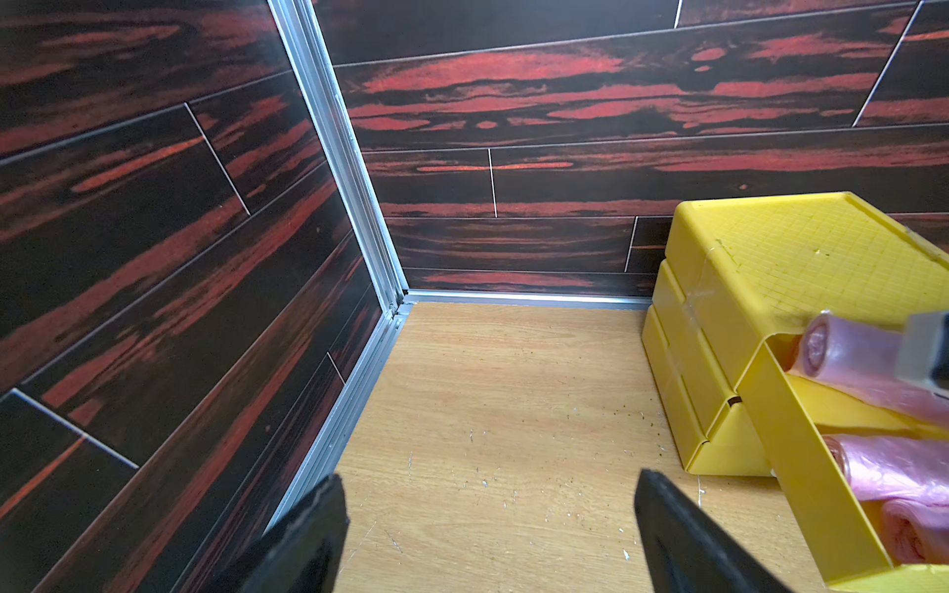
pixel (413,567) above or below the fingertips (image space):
below
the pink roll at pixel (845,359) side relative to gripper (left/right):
right
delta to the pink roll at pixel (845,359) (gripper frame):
249 mm to the right; 50 mm down; 126 mm forward
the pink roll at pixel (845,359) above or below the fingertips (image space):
above
